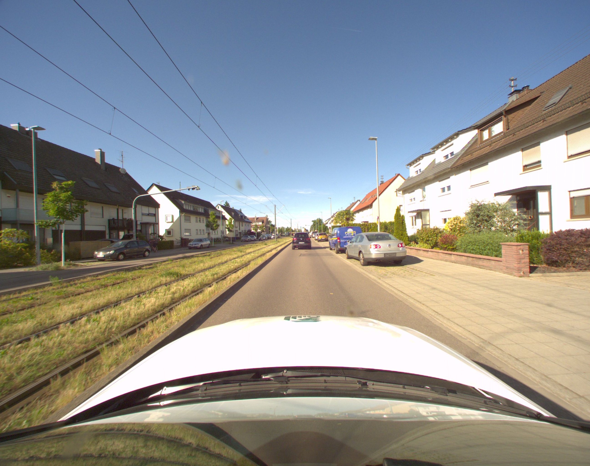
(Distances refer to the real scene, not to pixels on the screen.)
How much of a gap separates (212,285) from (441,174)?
2031 cm

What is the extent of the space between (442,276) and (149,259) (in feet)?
59.9

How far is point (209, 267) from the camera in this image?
10705mm

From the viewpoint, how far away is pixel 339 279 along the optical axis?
7239mm

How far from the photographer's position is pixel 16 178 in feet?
57.0

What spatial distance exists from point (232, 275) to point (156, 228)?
3343cm

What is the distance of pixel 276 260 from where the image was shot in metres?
12.2

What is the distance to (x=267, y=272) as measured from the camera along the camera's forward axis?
8.86 metres

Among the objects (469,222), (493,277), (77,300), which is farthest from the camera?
(469,222)

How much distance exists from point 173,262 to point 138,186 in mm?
29673

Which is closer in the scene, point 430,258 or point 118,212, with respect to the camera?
point 430,258

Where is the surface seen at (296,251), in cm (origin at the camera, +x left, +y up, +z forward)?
(22, -163, 1818)

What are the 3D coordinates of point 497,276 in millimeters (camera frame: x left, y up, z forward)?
(-5757, -1286, 6422)

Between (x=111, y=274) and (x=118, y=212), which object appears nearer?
(x=111, y=274)

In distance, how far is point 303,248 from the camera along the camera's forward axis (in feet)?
72.4

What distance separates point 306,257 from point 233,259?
4.37 meters

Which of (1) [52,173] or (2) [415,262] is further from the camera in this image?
(1) [52,173]

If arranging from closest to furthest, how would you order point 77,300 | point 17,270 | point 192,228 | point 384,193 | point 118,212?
point 77,300, point 17,270, point 118,212, point 384,193, point 192,228

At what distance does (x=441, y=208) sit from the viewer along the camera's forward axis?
19092 mm

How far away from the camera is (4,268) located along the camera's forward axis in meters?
12.5

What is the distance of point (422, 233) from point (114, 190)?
33.9 metres

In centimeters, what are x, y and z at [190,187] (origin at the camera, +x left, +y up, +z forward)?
(949, 381, 1931)

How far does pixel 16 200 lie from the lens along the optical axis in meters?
17.8
